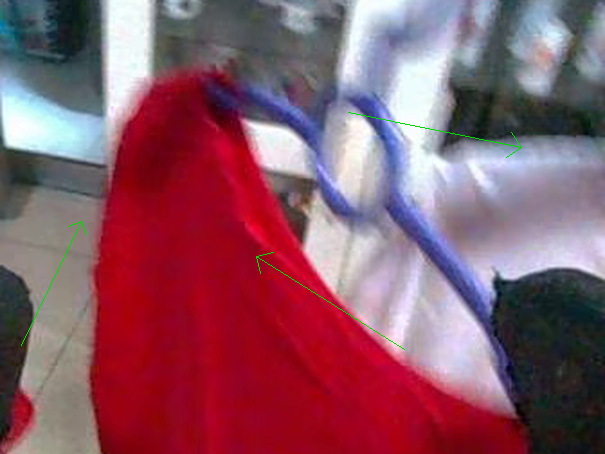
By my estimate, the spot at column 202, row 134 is 0.250 metres from the camera.
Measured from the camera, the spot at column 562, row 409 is 0.091 metres away.
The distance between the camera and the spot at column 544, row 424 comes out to 0.093 metres.
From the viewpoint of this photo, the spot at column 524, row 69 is 0.955 metres away.
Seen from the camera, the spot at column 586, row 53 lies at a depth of 0.951 metres.
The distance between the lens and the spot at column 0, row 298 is 0.085 metres.
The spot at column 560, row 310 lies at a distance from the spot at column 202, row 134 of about 0.177 metres.
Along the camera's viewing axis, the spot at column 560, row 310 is 0.092 metres out.
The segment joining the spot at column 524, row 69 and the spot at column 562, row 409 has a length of 0.924 metres.
